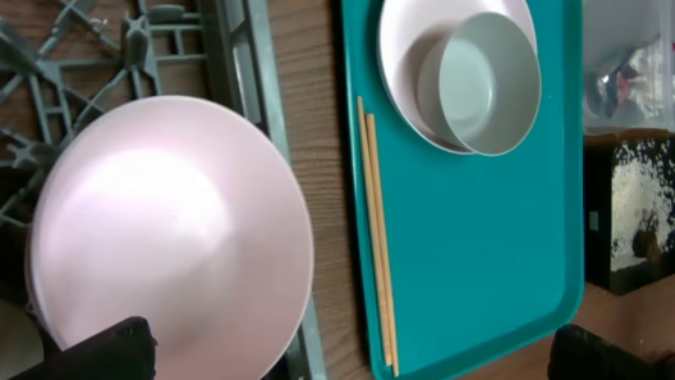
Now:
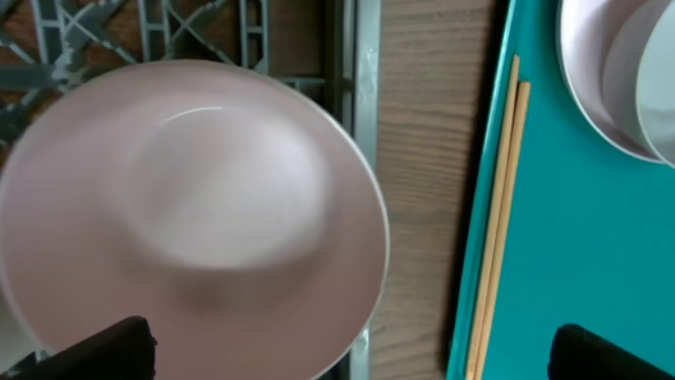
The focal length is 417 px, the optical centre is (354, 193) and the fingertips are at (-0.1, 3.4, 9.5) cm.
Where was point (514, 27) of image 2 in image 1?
[352, 76]
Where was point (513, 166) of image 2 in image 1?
[377, 178]
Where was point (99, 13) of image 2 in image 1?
out of view
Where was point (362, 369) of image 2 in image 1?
[315, 353]
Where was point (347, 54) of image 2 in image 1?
[249, 105]
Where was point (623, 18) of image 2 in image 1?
[419, 62]
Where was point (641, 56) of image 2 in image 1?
[439, 84]
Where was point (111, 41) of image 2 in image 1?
[10, 129]
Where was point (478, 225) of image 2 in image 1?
[364, 229]
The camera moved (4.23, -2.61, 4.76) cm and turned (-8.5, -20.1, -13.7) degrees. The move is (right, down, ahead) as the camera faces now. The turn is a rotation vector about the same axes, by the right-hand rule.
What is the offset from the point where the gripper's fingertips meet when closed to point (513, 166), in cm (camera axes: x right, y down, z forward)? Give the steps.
In image 1: (377, 178)
Lens distortion: small
Without the rotation = (377, 178) rotated by (8.5, 20.1, 13.7) degrees = (545, 136)
Disparity in x = 545 - 513 = 32 px
Pixels from centre = 545 - 354 = 191 px
Depth = (focal length · move right - pixels from centre · move ahead) / disparity = (417 · 4.23 - 191 · 4.76) / 32 = (1763.91 - 909.16) / 32 = 854.75 / 32 = 26.7 cm
Right of the camera = (x - centre x) · depth / focal length = (513 - 354) · 26.7 / 417 = 10.2 cm
Down from the camera = (y - centre y) · depth / focal length = (166 - 193) · 26.7 / 417 = -1.7 cm
From the fingertips = (right, down, depth) - fingertips = (10.2, -1.7, 26.7) - (-0.1, 3.4, 9.5) = (10.3, -5.1, 17.2) cm
Would the fingertips close on that exact spot? no
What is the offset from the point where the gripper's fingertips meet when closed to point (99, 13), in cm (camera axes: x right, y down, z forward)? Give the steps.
In image 1: out of view, so can't triangulate
Estimated depth ≈ 21.3 cm
Right of the camera ≈ -13.2 cm
Down from the camera ≈ -9.3 cm
From the fingertips = (right, down, depth) - fingertips = (-13.2, -9.3, 21.3) - (-0.1, 3.4, 9.5) = (-13.1, -12.7, 11.8) cm
Would the fingertips close on that exact spot? no
